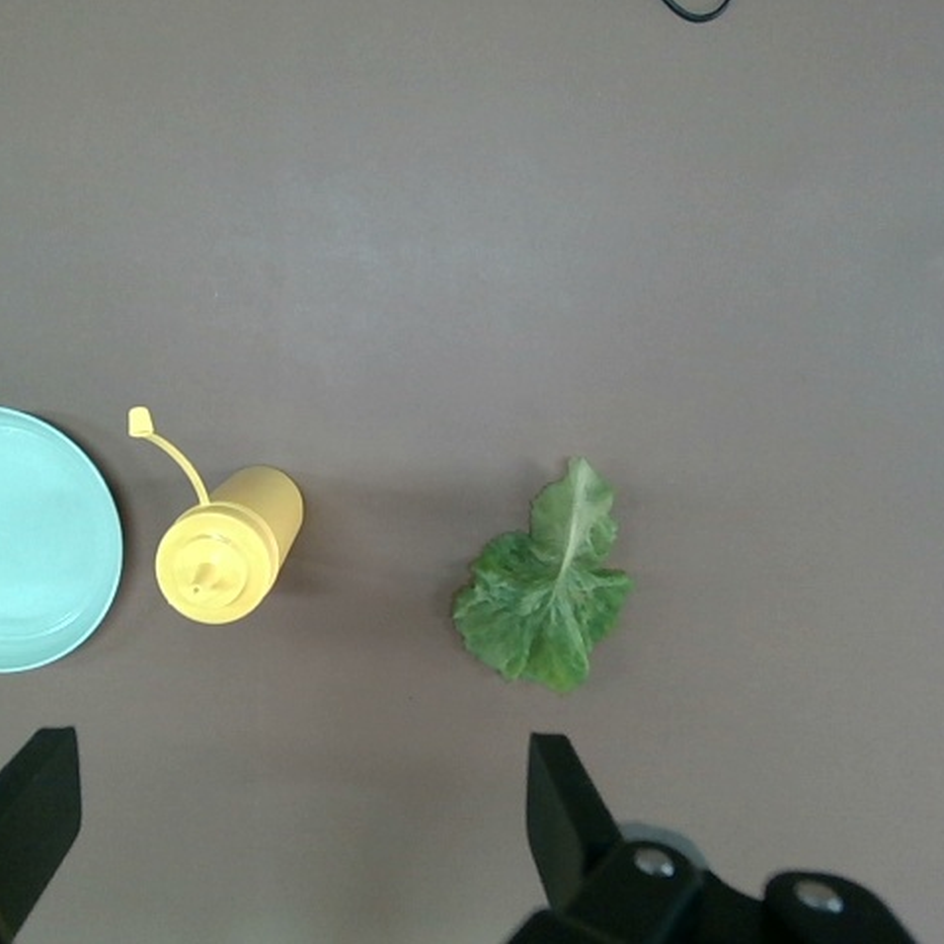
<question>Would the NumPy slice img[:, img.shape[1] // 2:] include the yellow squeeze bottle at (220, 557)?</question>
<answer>no</answer>
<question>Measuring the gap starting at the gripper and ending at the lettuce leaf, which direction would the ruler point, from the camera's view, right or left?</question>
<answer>right</answer>
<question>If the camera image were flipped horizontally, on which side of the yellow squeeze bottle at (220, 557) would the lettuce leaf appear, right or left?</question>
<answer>left</answer>
